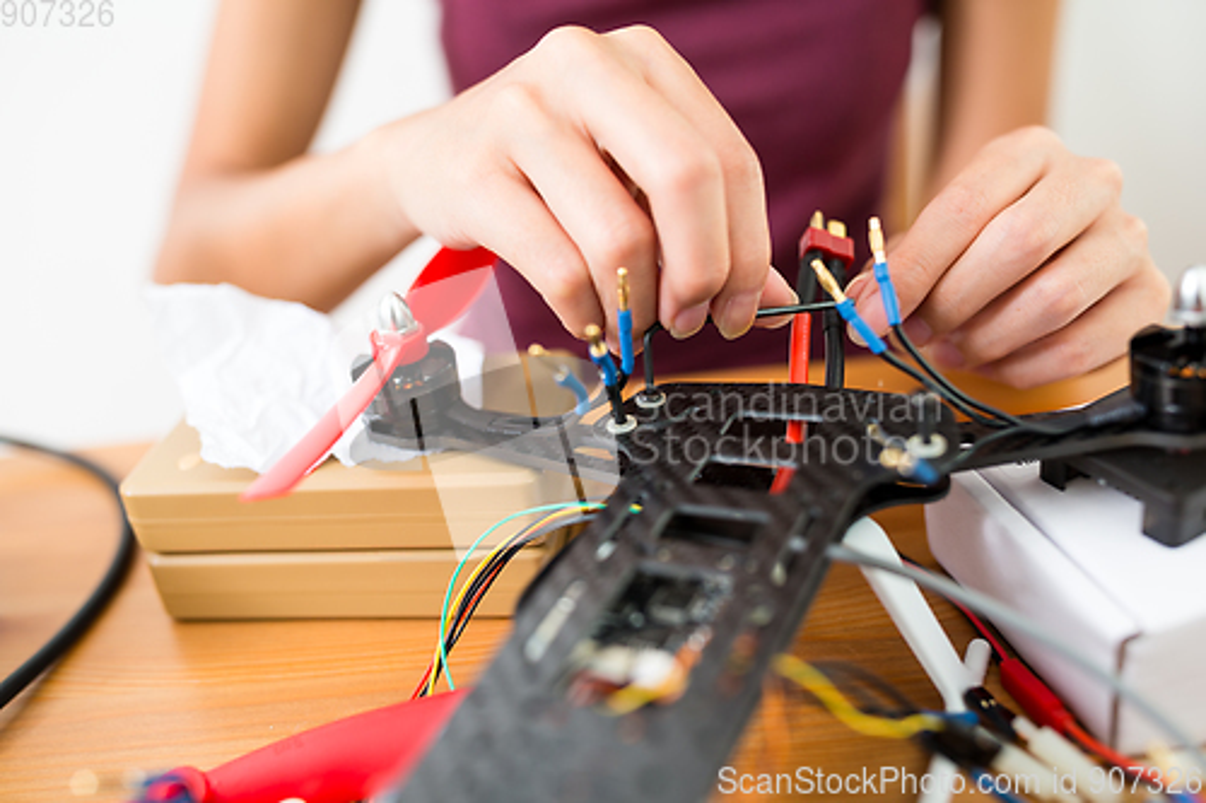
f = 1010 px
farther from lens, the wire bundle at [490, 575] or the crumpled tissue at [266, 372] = the crumpled tissue
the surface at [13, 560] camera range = 36 cm
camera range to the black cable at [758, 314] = 30 cm
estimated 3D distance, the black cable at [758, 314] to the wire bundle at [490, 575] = 11 cm
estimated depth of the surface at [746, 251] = 28 cm
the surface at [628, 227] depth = 27 cm
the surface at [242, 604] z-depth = 31 cm
